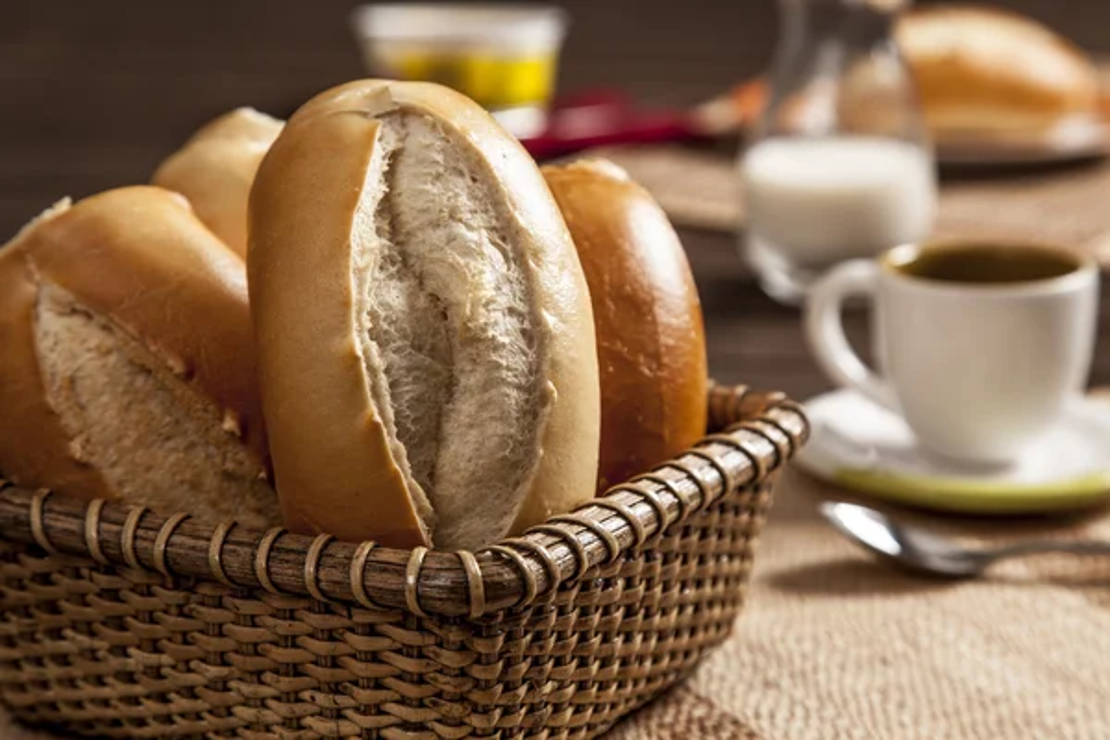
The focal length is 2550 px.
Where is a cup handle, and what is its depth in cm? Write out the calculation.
Position in the image: (833, 330)
Edge pixels: (833, 269), (855, 389)
Apparent size = √((855 − 833)² + (389 − 269)²) = 122 px
Actual size ≈ 3.8 cm
Depth = focal length × actual size / apparent size = 2550 × 3.8 / 122 = 79.4 cm
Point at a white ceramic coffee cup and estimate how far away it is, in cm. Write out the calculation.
Position in the image: (962, 350)
Edge pixels: (807, 328), (1088, 369)
Apparent size = √((1088 − 807)² + (369 − 328)²) = 284 px
Actual size ≈ 8.4 cm
Depth = focal length × actual size / apparent size = 2550 × 8.4 / 284 = 75.4 cm
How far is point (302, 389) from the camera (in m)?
0.58
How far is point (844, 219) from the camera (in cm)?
98.8
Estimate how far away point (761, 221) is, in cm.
98.8
